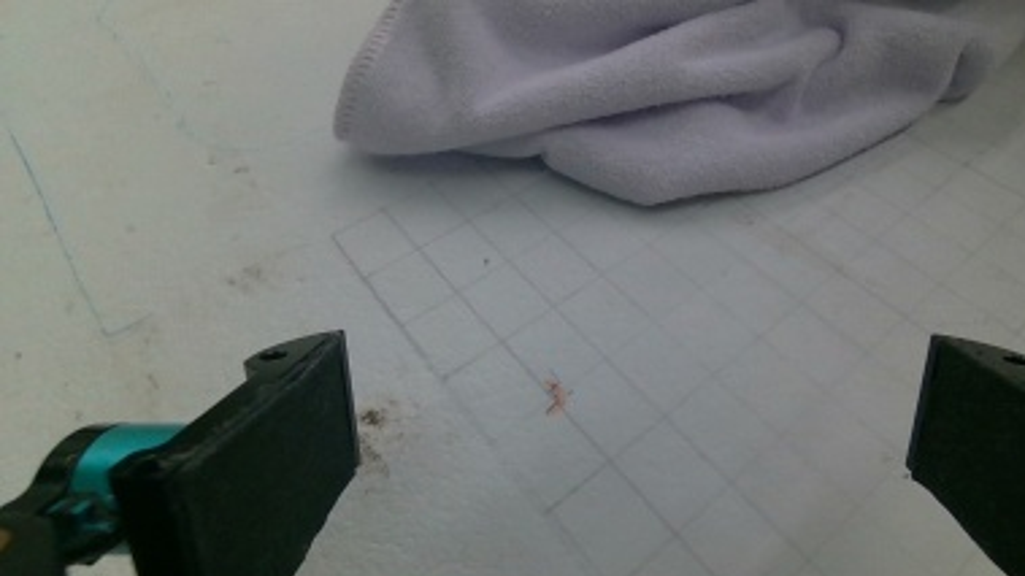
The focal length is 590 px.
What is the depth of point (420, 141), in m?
0.199
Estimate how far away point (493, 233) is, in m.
0.196
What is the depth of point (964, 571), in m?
0.130
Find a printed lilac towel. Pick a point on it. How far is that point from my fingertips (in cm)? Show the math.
Where the fingertips would meet: at (626, 357), depth ≈ 11.2 cm
Printed lilac towel: at (674, 101), depth ≈ 20.6 cm
Forward = object depth - fingertip depth = 20.6 - 11.2 = 9.4 cm
Right of the fingertips ≈ 2.6 cm
Down from the fingertips ≈ -8.5 cm
Straight-line distance = √(forward² + right² + down²) = √(9.4² + 2.6² + (-8.5)²) = 12.9 cm
